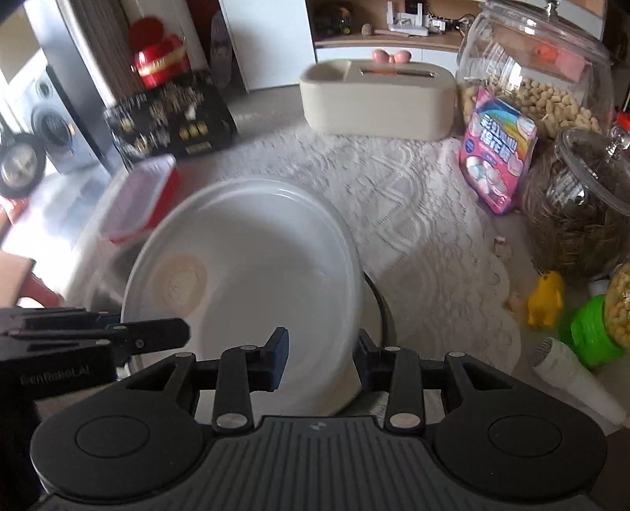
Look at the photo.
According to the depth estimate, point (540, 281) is 25.5 cm from the camera.
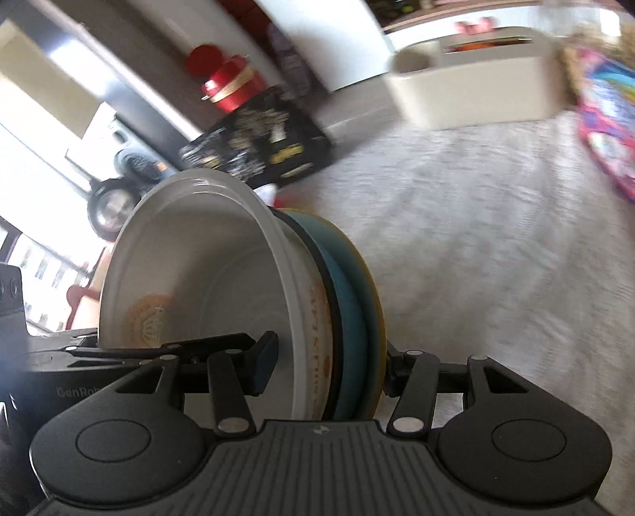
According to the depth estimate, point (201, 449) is 4.6 cm from the camera.
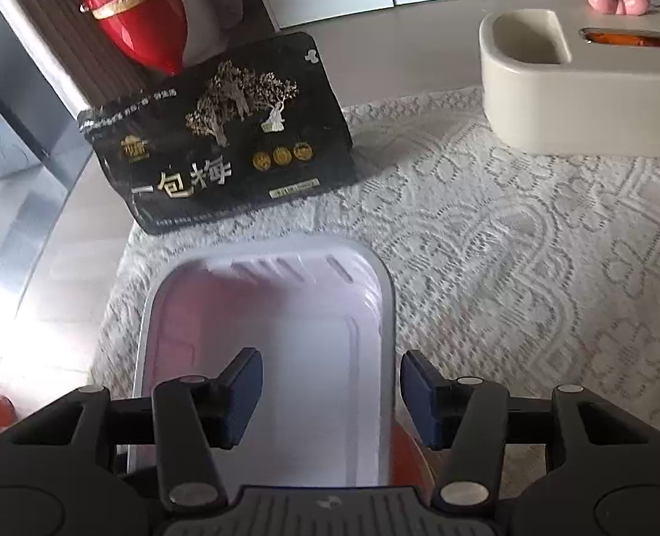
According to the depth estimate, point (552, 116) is 34.4 cm from the camera.
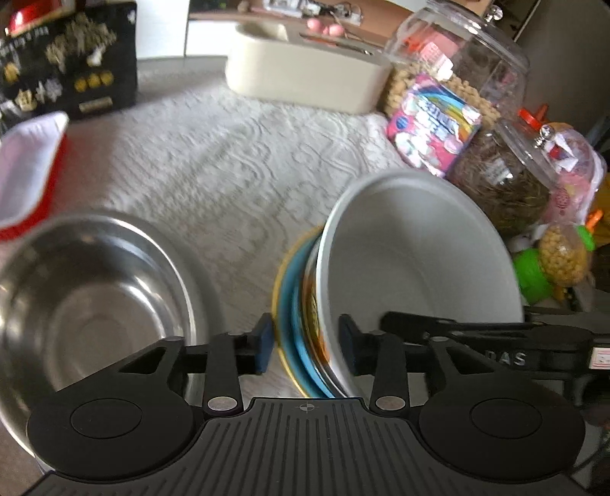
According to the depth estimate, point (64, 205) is 21.1 cm from the camera.
